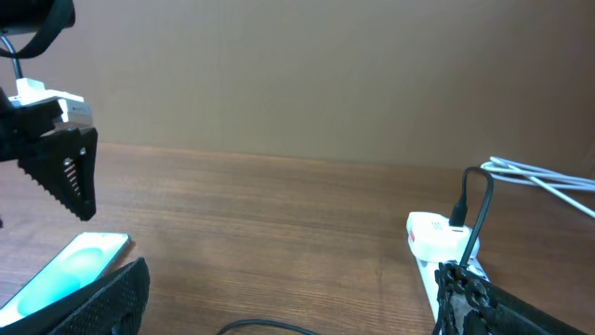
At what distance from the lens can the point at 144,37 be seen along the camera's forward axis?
1.895 ft

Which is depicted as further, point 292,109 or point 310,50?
point 292,109

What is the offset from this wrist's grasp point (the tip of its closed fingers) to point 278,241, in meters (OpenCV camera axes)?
(-0.021, 0.063, 0.302)

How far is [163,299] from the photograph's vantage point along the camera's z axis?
30.9cm

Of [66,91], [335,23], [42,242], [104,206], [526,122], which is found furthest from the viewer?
[66,91]

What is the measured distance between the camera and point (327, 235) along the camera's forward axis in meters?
0.411

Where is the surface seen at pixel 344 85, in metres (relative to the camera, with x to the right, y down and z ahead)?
(0.095, -0.155, 0.574)

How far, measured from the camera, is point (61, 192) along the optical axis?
0.234m

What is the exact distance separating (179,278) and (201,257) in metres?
0.037

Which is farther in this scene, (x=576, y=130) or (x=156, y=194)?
(x=576, y=130)

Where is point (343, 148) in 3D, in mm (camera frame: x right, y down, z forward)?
(102, -38, 630)

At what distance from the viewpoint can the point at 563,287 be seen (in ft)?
1.123

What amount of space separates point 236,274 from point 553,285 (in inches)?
14.38

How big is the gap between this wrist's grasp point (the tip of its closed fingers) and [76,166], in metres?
0.244

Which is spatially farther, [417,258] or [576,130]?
[576,130]

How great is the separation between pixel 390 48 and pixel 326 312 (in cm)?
45.1

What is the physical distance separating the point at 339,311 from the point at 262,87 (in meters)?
0.433

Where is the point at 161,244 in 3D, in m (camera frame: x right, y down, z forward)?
(-0.170, 0.099, 0.384)

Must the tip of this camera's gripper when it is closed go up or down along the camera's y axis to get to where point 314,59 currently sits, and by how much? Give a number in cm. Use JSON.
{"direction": "up", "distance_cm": 23.5}

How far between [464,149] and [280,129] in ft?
1.227

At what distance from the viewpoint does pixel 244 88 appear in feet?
1.962

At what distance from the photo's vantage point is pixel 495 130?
0.581 m

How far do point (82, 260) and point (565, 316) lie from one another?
52.3 centimetres

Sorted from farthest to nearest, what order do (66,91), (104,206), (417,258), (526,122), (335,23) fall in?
(66,91)
(526,122)
(335,23)
(104,206)
(417,258)

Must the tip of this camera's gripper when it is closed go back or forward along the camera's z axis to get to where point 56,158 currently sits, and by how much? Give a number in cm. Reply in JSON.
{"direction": "forward", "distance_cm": 12.8}

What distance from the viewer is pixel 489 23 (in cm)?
50.5

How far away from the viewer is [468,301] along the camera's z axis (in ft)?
0.261
